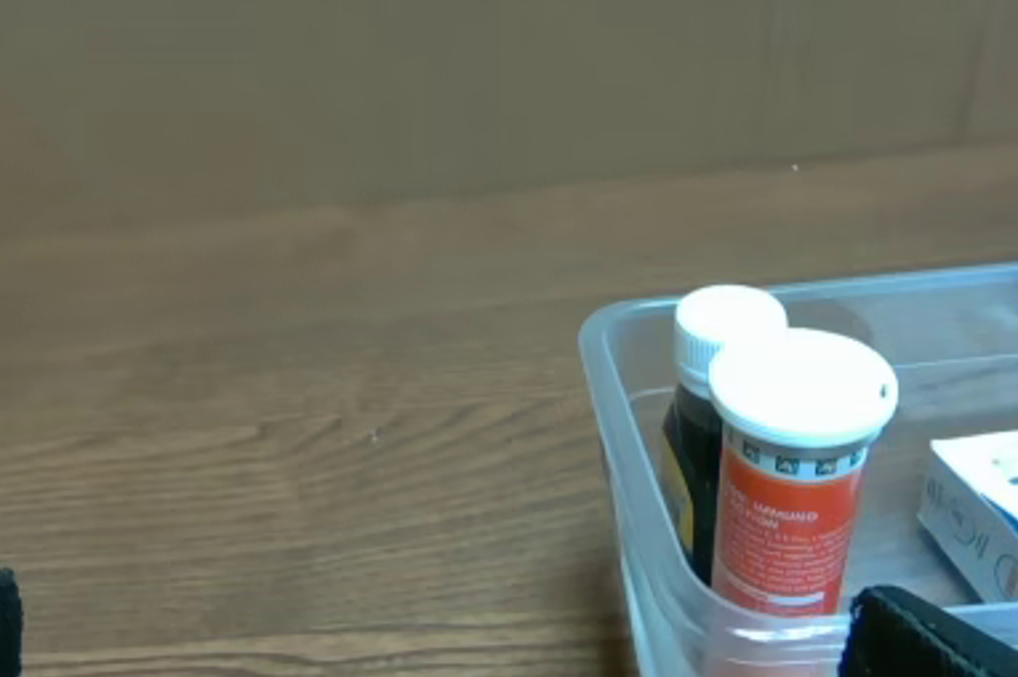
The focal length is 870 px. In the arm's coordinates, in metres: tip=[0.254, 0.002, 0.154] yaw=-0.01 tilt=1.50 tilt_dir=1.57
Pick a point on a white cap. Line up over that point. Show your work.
White cap: at (726, 313)
Spot straight below the gripper: below the image
Offset right in the image: about 0.076 m
Offset up in the image: about 0.136 m
Image right, in the arm's axes = (cos(yaw), sin(yaw)) = (cos(-0.01), sin(-0.01)) = (1.000, -0.010)
Image up, in the arm's axes = (-sin(yaw), cos(yaw)) = (0.010, 1.000)
Move = offset right * image right + offset up * image up = 0.076 * (1.000, -0.010) + 0.136 * (0.010, 1.000) = (0.077, 0.135) m
New position = tip + move = (0.254, 0.002) + (0.077, 0.135) = (0.331, 0.137) m
Length of the move = sqrt(0.077^2 + 0.135^2) = 0.155 m
Lined up to begin with (within 0.02 m)? 0.155 >= 0.02, so no
